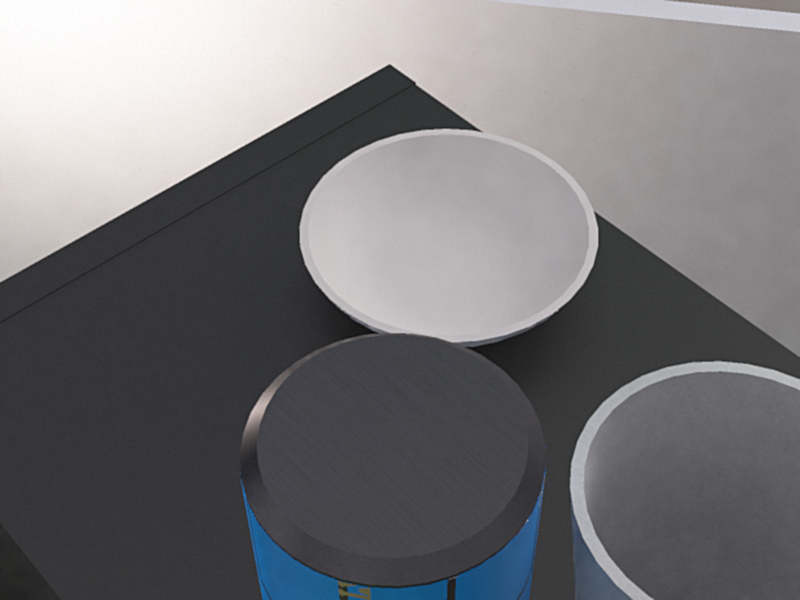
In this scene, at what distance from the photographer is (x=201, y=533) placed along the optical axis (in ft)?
1.329

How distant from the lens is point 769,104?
0.897 metres

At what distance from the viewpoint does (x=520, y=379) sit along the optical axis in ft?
1.456

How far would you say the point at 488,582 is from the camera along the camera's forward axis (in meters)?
0.273

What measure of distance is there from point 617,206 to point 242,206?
543 millimetres

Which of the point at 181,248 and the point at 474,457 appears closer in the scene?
the point at 474,457

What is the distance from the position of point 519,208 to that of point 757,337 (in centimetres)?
9.8

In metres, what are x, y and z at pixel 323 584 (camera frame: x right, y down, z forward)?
(-0.016, 0.058, 0.266)

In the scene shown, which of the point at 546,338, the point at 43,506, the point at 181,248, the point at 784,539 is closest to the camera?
the point at 784,539

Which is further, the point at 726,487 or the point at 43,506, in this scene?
the point at 43,506

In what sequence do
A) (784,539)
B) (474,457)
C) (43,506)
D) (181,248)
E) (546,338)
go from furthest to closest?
(181,248), (546,338), (43,506), (784,539), (474,457)

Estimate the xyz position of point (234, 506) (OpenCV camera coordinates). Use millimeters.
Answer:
(-52, 65, 411)

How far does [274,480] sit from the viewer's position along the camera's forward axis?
272 mm

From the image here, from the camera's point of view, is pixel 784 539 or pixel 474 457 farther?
pixel 784 539

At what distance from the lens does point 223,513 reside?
410 mm

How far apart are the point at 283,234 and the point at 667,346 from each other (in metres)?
0.147

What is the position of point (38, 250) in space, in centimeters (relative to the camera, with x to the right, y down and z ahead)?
(-32.1, -4.4, 115.9)

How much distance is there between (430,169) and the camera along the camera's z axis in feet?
1.623

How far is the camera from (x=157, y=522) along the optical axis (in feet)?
1.338

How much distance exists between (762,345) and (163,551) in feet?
0.702

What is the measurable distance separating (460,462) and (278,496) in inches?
1.52

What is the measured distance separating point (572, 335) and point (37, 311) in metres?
0.190

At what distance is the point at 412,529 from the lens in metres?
0.264
